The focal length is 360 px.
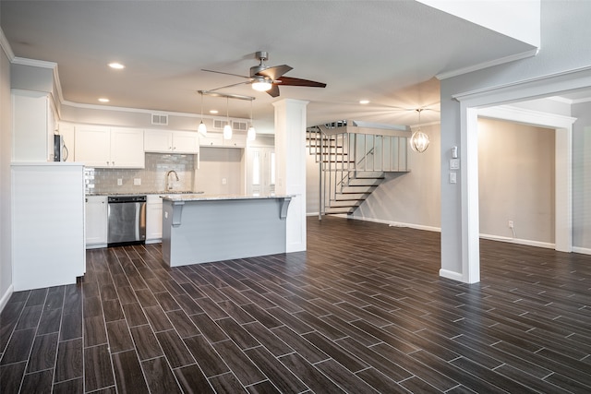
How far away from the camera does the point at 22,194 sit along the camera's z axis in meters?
3.80

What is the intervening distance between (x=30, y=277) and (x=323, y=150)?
298 inches

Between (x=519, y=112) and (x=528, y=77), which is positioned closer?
(x=528, y=77)

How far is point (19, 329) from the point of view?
2.82 m

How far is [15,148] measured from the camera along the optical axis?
3.86 metres

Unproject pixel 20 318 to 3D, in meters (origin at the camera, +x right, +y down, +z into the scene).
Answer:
(-2.33, 1.04, 3.04)

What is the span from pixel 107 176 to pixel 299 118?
3.83m

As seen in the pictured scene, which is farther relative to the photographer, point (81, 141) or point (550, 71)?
point (81, 141)

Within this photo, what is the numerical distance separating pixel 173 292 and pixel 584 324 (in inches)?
148

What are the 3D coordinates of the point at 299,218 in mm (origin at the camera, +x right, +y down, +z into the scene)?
(69, 352, 5926)

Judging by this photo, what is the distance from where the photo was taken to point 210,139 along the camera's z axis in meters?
7.32

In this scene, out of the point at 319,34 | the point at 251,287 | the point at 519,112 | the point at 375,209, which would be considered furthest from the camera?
the point at 375,209

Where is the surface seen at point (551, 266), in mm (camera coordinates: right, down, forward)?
(3534, 955, 4938)

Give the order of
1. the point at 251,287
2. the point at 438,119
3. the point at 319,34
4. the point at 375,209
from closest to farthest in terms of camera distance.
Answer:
1. the point at 319,34
2. the point at 251,287
3. the point at 438,119
4. the point at 375,209

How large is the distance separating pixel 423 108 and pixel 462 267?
341 centimetres

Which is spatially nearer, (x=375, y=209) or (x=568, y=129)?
(x=568, y=129)

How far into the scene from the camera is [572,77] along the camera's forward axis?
3.27 meters

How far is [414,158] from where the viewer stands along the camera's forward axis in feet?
29.7

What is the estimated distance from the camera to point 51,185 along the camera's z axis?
3.95 meters

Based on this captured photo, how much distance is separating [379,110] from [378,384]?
5.46 metres

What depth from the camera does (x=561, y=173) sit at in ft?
19.2

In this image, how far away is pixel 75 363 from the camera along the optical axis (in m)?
2.31

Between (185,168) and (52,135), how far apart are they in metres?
3.15
